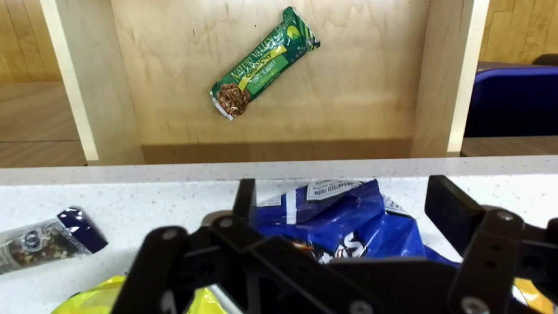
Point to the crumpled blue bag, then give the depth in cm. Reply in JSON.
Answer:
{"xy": [340, 222], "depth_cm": 22.1}

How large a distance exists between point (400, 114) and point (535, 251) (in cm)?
29.0

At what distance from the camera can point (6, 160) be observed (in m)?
0.39

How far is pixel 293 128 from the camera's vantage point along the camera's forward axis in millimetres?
395

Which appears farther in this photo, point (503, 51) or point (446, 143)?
point (503, 51)

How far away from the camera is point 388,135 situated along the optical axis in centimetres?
39.3

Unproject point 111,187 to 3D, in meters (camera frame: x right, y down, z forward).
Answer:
(-0.136, 0.025, 0.256)

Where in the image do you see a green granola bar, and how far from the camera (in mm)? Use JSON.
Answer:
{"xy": [266, 65], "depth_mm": 350}

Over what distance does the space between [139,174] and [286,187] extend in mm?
125

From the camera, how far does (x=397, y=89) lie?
37.4 cm

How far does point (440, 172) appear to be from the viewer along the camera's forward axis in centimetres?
25.6

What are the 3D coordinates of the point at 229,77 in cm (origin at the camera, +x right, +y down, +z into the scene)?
(-5.8, -8.9, 36.1)

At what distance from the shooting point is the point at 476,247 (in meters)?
0.09

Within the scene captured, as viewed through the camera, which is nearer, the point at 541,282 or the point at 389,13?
the point at 541,282

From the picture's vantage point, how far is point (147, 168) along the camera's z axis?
0.917 ft

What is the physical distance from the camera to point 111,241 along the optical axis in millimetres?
276

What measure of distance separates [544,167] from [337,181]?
6.62 inches

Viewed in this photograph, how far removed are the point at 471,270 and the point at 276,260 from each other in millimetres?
51

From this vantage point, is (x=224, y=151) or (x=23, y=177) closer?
(x=23, y=177)
